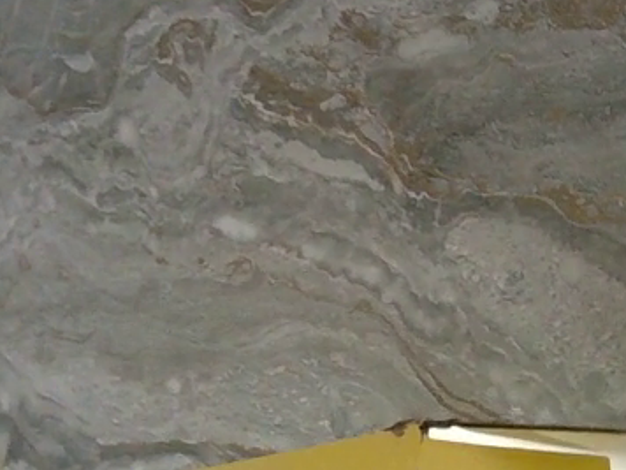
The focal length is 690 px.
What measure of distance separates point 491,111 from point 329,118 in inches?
3.67

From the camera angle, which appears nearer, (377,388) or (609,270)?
(609,270)

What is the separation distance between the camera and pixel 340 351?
1.264ft

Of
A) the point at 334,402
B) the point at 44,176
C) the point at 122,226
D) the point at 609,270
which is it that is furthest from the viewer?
the point at 44,176

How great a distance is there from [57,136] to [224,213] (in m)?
0.163

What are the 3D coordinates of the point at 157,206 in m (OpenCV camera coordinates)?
(-0.102, -0.018, 0.458)

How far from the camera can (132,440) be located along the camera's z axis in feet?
1.538

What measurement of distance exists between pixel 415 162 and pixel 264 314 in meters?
0.129

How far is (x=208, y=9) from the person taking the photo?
437 mm

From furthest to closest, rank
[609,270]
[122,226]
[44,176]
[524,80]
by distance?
[44,176], [122,226], [524,80], [609,270]

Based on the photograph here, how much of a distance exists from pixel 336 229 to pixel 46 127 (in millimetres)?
255

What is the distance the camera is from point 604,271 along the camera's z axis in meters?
0.313

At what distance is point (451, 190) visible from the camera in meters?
0.353

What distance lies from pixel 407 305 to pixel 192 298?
148mm

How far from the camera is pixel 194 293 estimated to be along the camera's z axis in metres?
0.441

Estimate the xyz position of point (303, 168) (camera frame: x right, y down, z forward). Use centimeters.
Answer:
(-0.5, -3.8, 39.9)

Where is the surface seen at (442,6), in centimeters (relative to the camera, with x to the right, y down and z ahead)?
(6.7, -11.8, 35.7)

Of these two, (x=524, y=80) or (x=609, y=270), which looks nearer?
(x=609, y=270)

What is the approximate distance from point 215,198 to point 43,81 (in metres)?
0.184

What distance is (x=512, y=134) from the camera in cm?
33.6

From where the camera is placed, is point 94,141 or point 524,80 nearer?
point 524,80

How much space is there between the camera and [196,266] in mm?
441

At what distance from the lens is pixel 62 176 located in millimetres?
506
